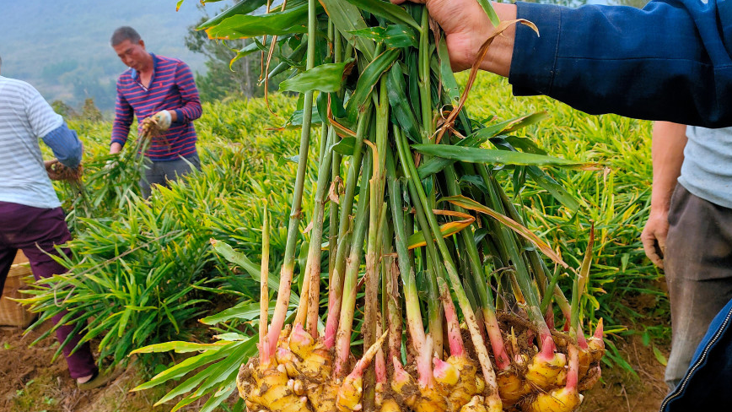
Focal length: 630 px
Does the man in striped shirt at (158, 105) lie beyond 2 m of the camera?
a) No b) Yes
b) Yes
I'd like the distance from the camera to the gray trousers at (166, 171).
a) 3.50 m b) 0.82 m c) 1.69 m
a) 3.50 m
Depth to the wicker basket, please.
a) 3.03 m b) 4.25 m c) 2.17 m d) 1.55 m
a) 3.03 m
